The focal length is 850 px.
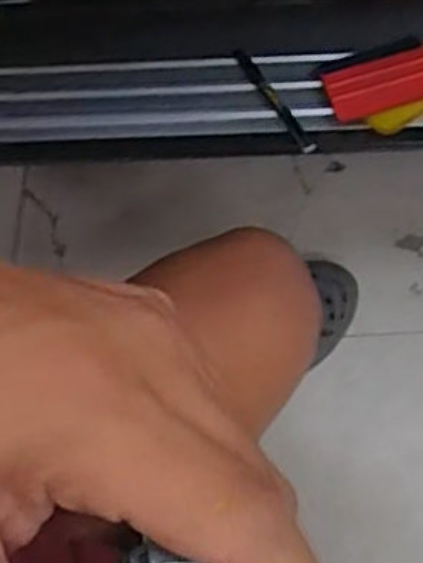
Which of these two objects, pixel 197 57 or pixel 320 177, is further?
pixel 320 177

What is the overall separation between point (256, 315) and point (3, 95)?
1.349 ft

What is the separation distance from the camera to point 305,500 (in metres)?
0.907

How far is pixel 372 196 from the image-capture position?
1.065 metres

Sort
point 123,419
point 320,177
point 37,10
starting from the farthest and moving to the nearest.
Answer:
point 320,177 → point 37,10 → point 123,419

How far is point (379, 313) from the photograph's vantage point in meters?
1.007

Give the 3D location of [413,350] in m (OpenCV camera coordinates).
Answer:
(0.236, 0.081, 0.982)

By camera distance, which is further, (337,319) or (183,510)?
(337,319)

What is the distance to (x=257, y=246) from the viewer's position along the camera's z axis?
0.536m

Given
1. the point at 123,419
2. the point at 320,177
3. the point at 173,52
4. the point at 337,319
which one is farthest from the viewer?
the point at 320,177

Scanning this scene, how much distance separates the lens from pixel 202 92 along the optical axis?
2.498ft

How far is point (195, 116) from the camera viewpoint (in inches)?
29.64

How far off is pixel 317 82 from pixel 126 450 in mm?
631

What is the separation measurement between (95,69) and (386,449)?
50.5cm

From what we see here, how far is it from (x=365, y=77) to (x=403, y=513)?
465 mm

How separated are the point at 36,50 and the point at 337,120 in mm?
268

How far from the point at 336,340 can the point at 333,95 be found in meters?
0.337

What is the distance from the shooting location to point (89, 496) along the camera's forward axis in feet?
0.521

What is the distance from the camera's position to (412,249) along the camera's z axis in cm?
103.5

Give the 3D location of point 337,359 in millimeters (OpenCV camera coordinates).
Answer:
(146, 90, 975)

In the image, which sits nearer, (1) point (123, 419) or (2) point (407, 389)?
(1) point (123, 419)

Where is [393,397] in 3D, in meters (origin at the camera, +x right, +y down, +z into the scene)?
(0.208, 0.133, 0.960)

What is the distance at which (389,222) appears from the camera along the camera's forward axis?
3.436 feet
